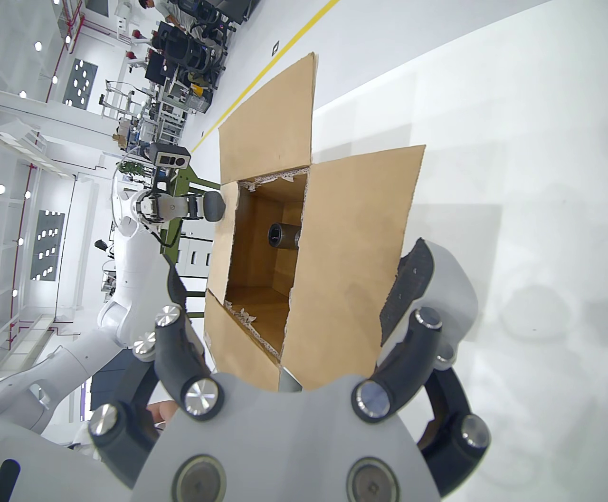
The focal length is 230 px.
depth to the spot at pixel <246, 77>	292 cm.
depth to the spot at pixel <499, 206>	23 cm.
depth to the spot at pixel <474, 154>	25 cm.
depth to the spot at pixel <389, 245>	16 cm.
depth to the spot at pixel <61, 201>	509 cm.
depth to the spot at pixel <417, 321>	7 cm.
